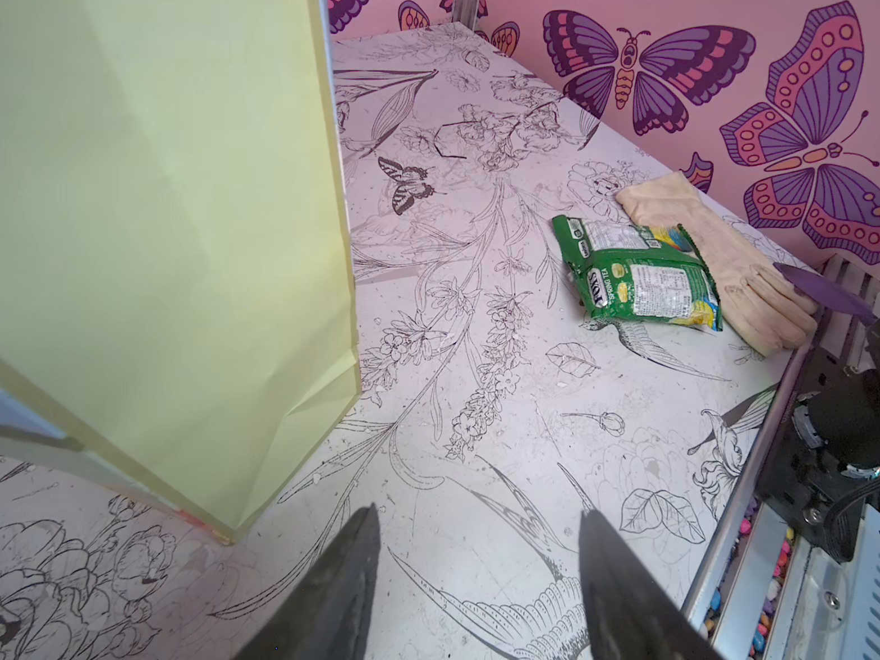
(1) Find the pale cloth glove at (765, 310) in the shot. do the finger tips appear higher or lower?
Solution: Lower.
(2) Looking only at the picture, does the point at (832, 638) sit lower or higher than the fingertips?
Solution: Lower.
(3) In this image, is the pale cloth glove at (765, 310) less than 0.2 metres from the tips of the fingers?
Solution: No.
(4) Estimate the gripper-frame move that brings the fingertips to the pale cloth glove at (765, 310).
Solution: 0.312 metres to the right, 0.093 metres down and 0.308 metres forward.
